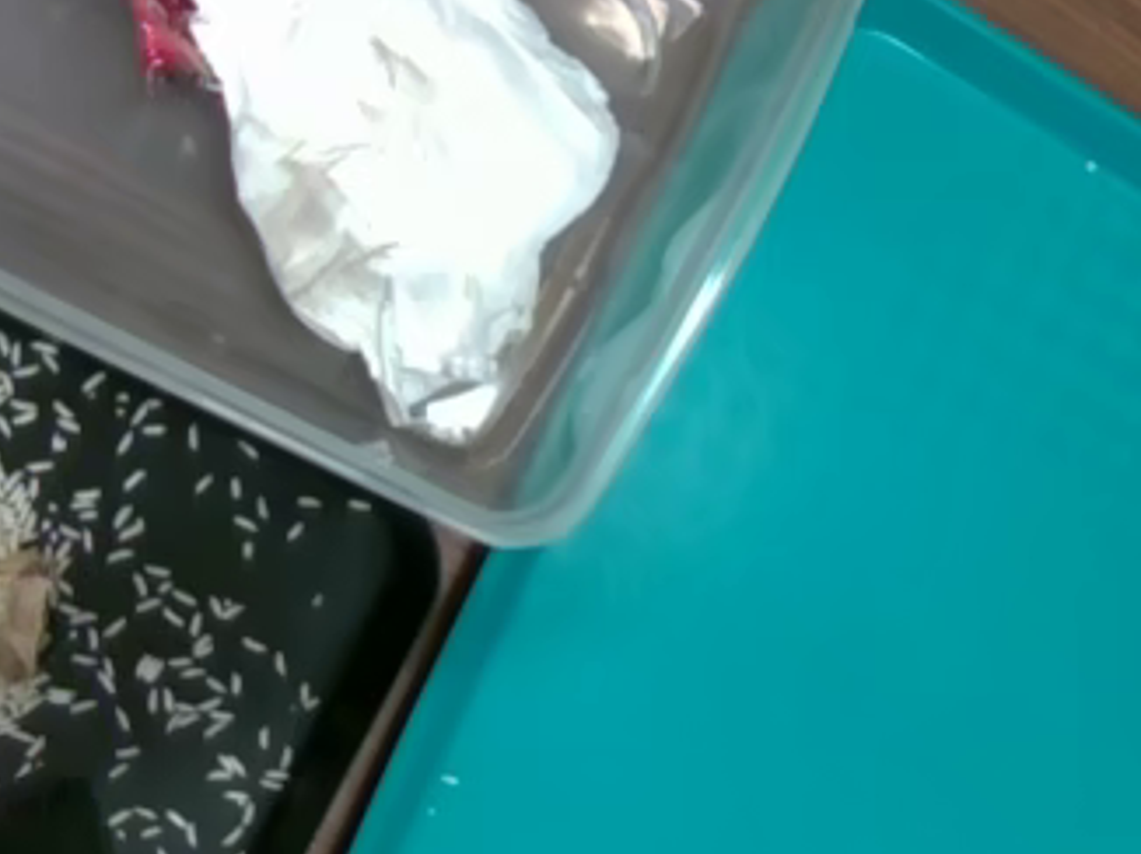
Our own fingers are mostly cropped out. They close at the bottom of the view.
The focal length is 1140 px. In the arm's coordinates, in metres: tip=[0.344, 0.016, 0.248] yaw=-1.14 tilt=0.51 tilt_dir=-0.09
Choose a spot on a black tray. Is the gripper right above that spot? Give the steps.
Black tray: at (337, 582)
Going straight down, the gripper lands at: (424, 525)
Offset right in the image: about -0.024 m
Offset up in the image: about -0.017 m
Image right, in the arm's axes = (cos(yaw), sin(yaw)) = (cos(-1.14), sin(-1.14)) = (0.418, -0.909)
Image up, in the arm's axes = (-sin(yaw), cos(yaw)) = (0.909, 0.418)
Move = offset right * image right + offset up * image up = -0.024 * (0.418, -0.909) + (-0.017) * (0.909, 0.418) = (-0.025, 0.015) m
Target = tip + move = (0.344, 0.016) + (-0.025, 0.015) = (0.319, 0.031) m
Distance to move = sqrt((-0.025)^2 + 0.015^2) = 0.029 m
Lined up (within 0.02 m)? 0.029 >= 0.02, so no
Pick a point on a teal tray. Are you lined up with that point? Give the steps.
Teal tray: at (841, 719)
Going straight down, the gripper lands at: (424, 525)
Offset right in the image: about 0.136 m
Offset up in the image: about -0.067 m
Image right, in the arm's axes = (cos(yaw), sin(yaw)) = (cos(-1.14), sin(-1.14)) = (0.418, -0.909)
Image up, in the arm's axes = (-sin(yaw), cos(yaw)) = (0.909, 0.418)
Move = offset right * image right + offset up * image up = 0.136 * (0.418, -0.909) + (-0.067) * (0.909, 0.418) = (-0.004, -0.152) m
Target = tip + move = (0.344, 0.016) + (-0.004, -0.152) = (0.340, -0.136) m
Distance to move = sqrt((-0.004)^2 + (-0.152)^2) = 0.152 m
Lined up (within 0.02 m)? 0.152 >= 0.02, so no
